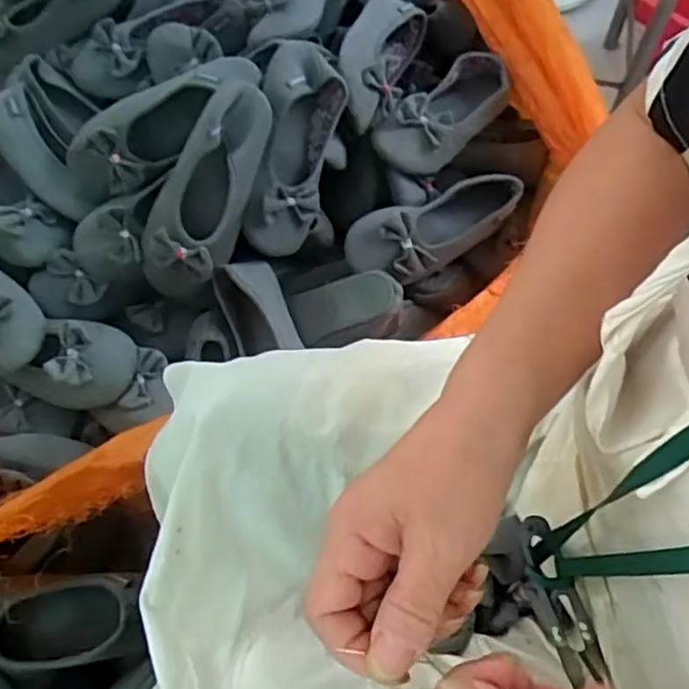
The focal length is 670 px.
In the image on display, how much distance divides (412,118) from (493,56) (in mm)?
176

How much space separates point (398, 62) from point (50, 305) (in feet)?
1.89

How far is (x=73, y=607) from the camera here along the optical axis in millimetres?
660

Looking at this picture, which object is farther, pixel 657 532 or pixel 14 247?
pixel 14 247

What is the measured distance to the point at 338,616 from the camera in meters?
0.28

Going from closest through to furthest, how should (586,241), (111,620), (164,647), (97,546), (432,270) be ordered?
(586,241), (164,647), (111,620), (97,546), (432,270)

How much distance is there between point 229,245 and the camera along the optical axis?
0.77 m

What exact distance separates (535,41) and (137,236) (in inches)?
22.14

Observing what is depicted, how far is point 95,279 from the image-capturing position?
0.80 meters

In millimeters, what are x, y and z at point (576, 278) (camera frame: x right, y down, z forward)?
(112, -32, 327)

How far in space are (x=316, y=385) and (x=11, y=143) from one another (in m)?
0.63

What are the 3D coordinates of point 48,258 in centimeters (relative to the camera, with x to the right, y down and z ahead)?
(-35.7, -10.3, 79.2)

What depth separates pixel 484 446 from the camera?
11.20 inches

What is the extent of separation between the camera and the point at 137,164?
776mm

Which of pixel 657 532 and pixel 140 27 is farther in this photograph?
pixel 140 27

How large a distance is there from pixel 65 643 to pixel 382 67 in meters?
0.73

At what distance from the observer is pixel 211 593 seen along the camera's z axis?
0.42 meters

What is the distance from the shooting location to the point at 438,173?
90.5 cm

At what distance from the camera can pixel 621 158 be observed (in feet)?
1.11

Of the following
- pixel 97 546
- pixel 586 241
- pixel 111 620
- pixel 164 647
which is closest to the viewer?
pixel 586 241

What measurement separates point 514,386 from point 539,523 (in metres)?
0.11

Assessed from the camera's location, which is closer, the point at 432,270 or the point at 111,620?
the point at 111,620

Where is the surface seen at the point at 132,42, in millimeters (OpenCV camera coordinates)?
(-288, -411, 892)
